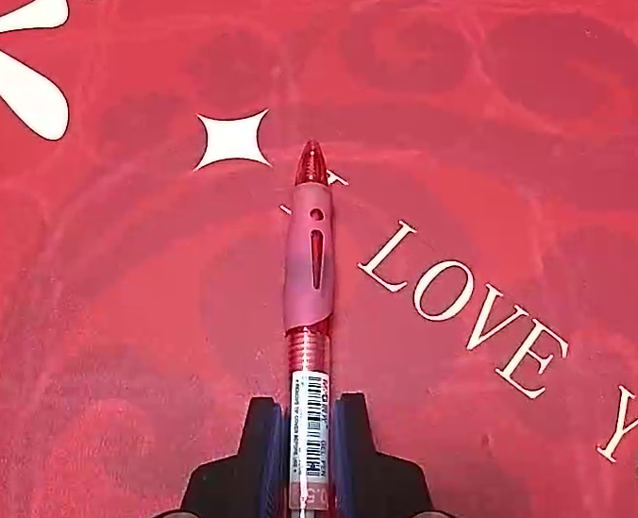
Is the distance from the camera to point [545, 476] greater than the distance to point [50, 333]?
No.

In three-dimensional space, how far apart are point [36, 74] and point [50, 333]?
~10.6 centimetres.

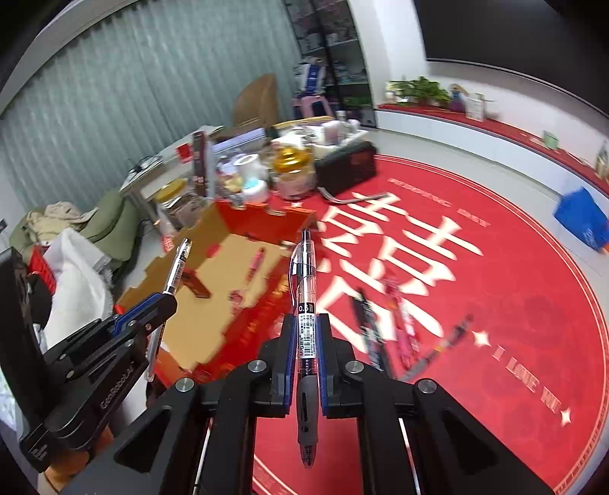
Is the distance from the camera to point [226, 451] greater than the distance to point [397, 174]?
No.

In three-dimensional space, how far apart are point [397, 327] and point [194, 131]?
~233.0 centimetres.

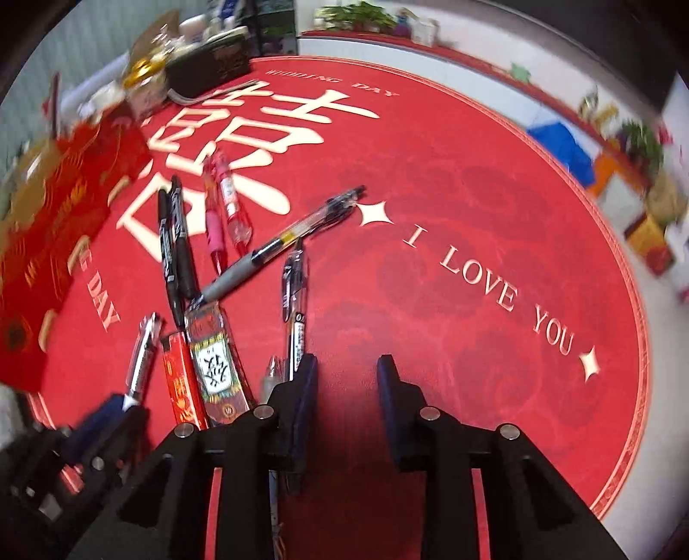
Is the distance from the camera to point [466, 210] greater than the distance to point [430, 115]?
No.

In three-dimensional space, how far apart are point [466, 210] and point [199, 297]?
~19.0 centimetres.

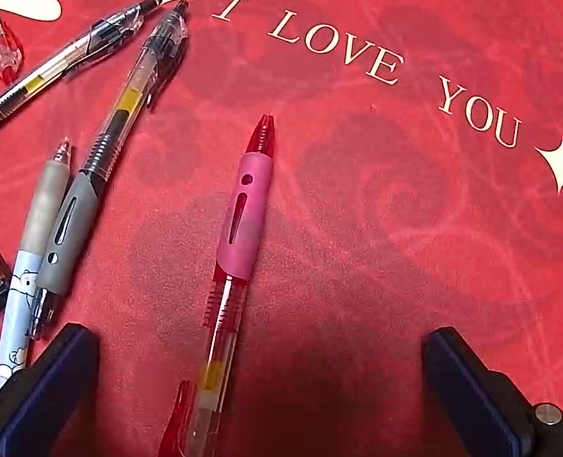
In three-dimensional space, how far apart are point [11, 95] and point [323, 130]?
~12.6 centimetres.

